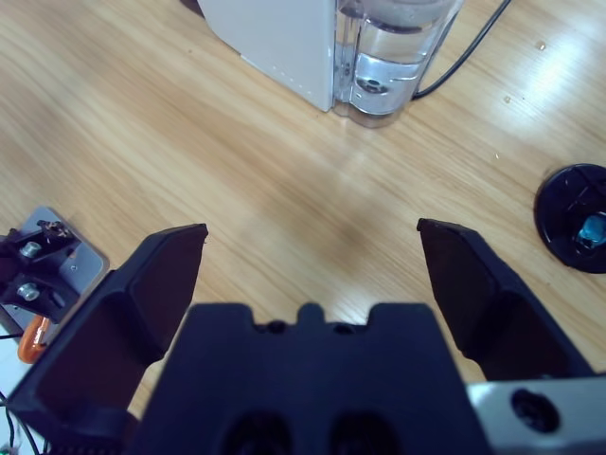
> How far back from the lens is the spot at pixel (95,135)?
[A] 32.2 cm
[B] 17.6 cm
A
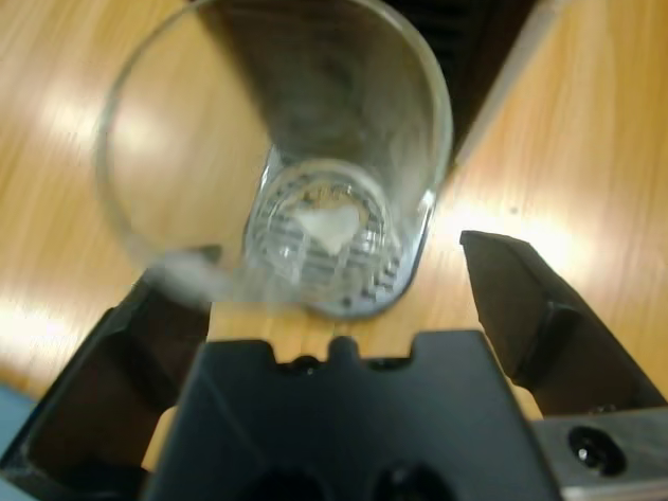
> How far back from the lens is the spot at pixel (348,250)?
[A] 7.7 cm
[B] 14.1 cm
B
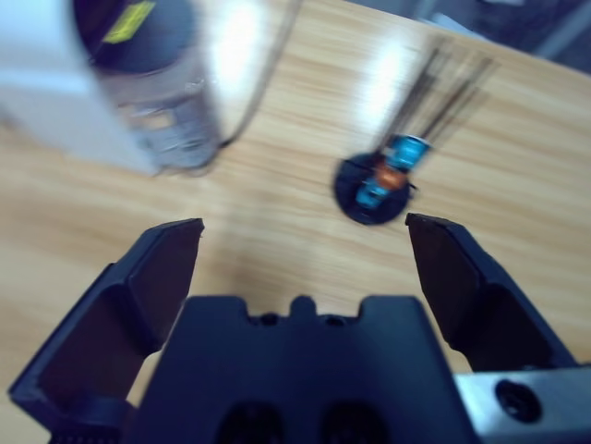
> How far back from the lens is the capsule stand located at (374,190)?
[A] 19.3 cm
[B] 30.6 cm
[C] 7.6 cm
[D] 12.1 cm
B
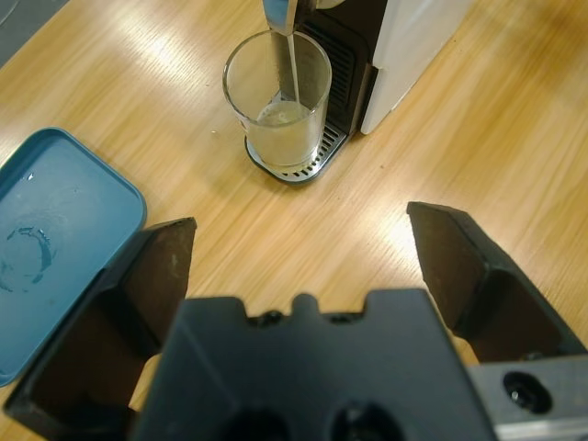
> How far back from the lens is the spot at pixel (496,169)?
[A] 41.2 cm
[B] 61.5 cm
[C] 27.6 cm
C
